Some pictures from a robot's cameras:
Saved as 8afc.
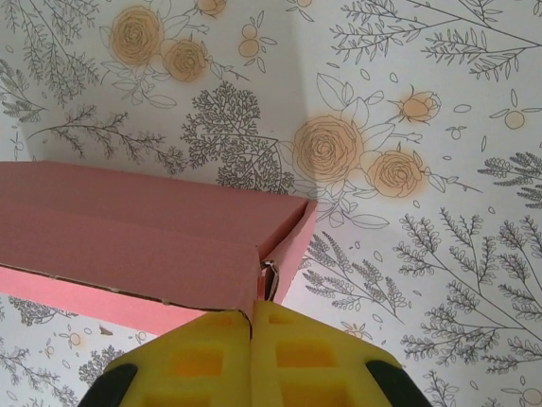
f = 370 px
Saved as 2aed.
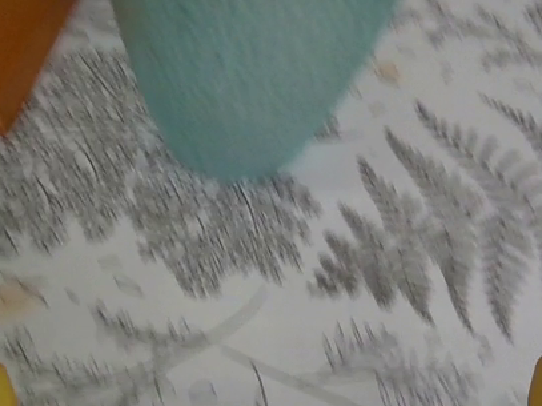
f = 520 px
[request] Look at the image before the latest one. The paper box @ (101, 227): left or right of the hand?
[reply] Left.
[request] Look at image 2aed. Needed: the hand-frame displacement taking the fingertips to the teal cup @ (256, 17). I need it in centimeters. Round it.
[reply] Left 0 centimeters, up 6 centimeters and forward 3 centimeters.
